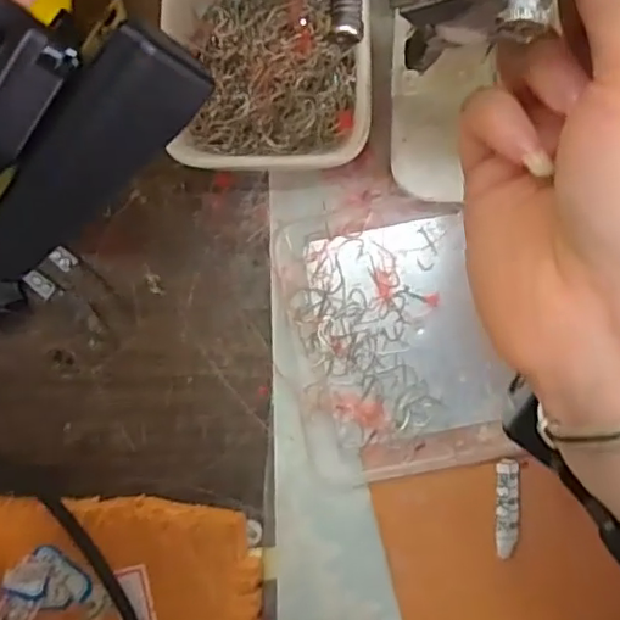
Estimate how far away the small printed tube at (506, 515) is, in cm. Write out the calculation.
Endpoints: (506, 458), (506, 559)
Physical size ≈ 4.0 cm
Size in the image = 559 - 458 = 101 px
Focal length ≈ 710 px
Depth = focal length * physical size / size in the image = 710 * 4.0 / 101 = 28.1 cm
